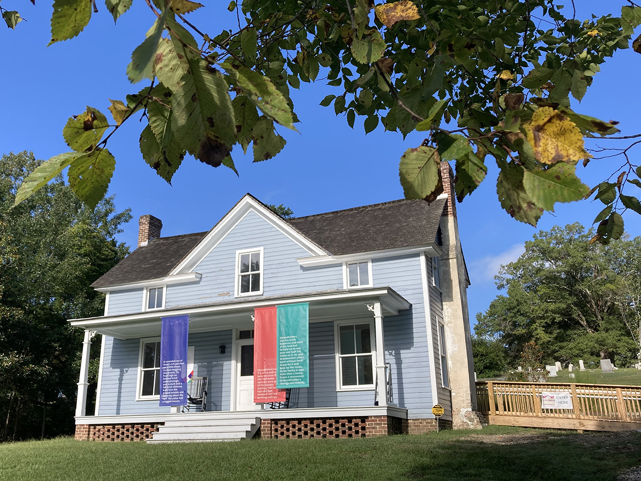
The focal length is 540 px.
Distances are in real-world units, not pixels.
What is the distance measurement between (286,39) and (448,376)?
14895 millimetres

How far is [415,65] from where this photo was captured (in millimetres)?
2491

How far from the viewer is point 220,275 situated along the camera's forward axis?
723 inches

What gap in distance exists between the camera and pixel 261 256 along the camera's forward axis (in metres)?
18.0

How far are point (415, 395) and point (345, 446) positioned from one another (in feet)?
16.9

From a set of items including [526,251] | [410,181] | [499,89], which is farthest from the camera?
[526,251]

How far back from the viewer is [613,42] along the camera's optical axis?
3.02 m

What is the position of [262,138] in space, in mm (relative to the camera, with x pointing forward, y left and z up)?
(1689, 184, 323)

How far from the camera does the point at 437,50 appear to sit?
8.69 feet

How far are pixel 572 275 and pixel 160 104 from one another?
53715mm

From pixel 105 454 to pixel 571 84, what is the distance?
1159 centimetres

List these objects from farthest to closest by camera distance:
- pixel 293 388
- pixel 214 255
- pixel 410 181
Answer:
1. pixel 214 255
2. pixel 293 388
3. pixel 410 181

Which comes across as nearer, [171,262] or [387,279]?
[387,279]

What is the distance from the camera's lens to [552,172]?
1140 millimetres

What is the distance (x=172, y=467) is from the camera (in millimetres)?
8976

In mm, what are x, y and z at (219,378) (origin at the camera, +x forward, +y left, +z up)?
(16977, 3182, -4323)

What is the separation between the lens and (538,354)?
25.8 metres

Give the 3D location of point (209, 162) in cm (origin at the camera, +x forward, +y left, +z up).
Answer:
(116, 24, 17)

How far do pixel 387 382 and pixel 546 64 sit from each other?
1273 cm

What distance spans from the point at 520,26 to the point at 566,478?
6839mm

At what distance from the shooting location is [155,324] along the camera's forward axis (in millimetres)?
17453

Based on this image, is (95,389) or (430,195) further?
(95,389)

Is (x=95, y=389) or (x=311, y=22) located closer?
(x=311, y=22)
